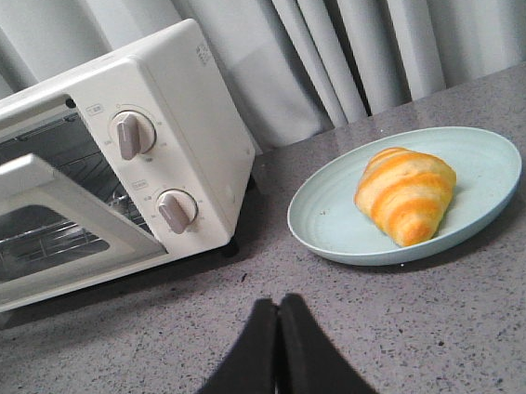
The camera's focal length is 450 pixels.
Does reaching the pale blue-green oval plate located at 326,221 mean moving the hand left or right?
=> Right.
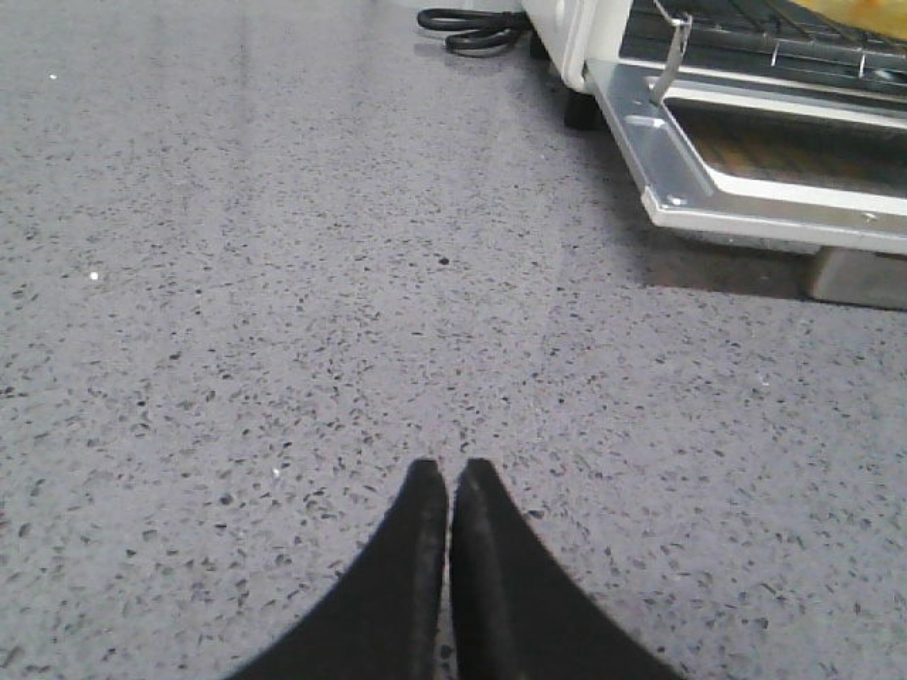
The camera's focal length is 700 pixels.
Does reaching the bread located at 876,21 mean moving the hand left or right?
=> Right.
